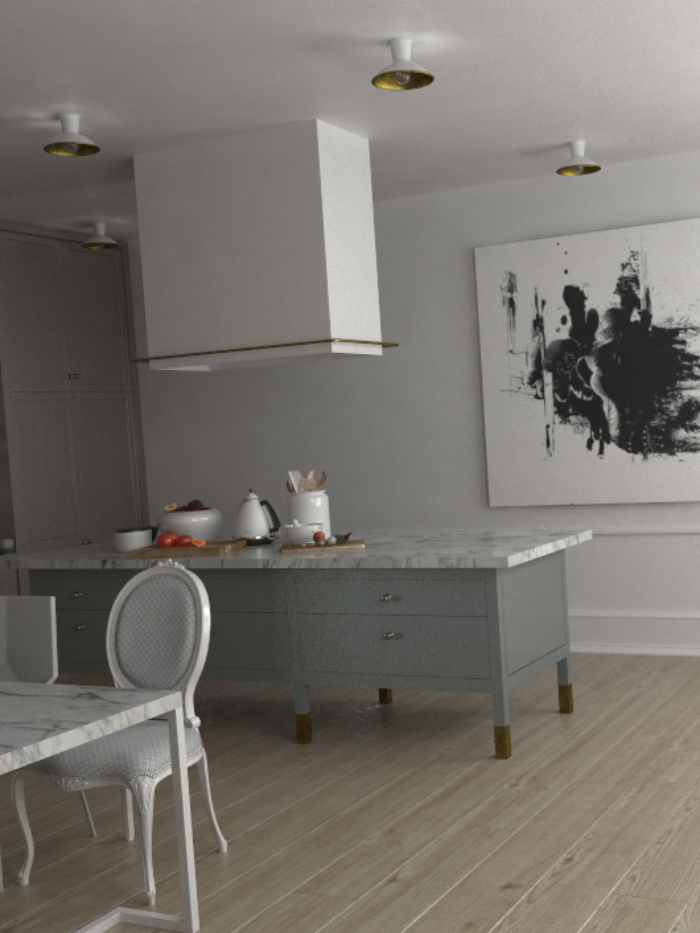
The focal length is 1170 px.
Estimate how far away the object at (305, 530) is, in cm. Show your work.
Edge pixels: (280, 531), (324, 532)
Physical size ≈ 18.1 cm
Size in the image = √((324 - 280)² + (532 - 531)²) = 44 px
Depth = focal length × physical size / size in the image = 1170 × 18.1 / 44 = 481.3 cm
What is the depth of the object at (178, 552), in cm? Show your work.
Edge pixels: (124, 553), (246, 546)
Physical size ≈ 49.2 cm
Size in the image = √((246 - 124)² + (553 - 546)²) = 122 px
Depth = focal length × physical size / size in the image = 1170 × 49.2 / 122 = 471.8 cm
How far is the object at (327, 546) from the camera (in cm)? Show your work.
Edge pixels: (278, 551), (365, 544)
Physical size ≈ 34.3 cm
Size in the image = √((365 - 278)² + (551 - 544)²) = 87 px
Depth = focal length × physical size / size in the image = 1170 × 34.3 / 87 = 461.3 cm
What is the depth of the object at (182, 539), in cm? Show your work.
Edge pixels: (157, 542), (204, 540)
Physical size ≈ 19.1 cm
Size in the image = √((204 - 157)² + (542 - 540)²) = 47 px
Depth = focal length × physical size / size in the image = 1170 × 19.1 / 47 = 475.5 cm
